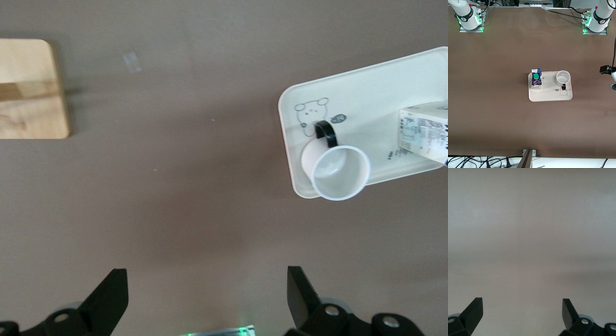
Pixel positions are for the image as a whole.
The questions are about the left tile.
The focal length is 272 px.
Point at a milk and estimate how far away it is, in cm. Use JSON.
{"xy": [423, 132], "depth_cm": 43.2}
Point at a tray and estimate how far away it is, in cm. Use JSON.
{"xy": [365, 77], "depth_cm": 45.5}
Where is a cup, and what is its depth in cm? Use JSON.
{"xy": [335, 168], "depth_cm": 51.7}
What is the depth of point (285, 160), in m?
0.510
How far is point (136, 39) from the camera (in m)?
0.432
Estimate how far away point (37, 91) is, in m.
0.452
